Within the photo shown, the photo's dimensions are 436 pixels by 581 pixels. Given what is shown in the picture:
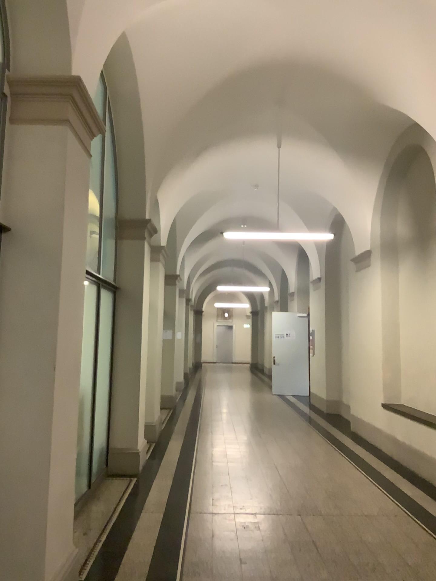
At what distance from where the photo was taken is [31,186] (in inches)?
107

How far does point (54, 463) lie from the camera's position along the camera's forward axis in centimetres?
260

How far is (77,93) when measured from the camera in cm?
286

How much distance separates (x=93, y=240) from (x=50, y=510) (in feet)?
8.82

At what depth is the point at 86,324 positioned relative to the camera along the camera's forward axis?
4.77m

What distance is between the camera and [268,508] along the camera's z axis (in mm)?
4445

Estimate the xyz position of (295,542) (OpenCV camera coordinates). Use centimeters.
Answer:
(60, 200, 376)

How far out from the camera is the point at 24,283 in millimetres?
2684

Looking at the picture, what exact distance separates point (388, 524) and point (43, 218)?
374 cm

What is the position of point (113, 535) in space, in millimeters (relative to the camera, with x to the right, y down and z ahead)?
(-811, 1972, 3807)

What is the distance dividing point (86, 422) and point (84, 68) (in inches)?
125

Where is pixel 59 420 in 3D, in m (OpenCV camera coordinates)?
(-0.86, 0.74, 2.64)

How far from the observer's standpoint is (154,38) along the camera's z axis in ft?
15.1

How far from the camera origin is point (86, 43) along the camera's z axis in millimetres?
2898

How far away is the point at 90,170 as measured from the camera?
3.31 m

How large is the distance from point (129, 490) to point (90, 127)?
11.4ft

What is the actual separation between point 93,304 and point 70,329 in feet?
7.05
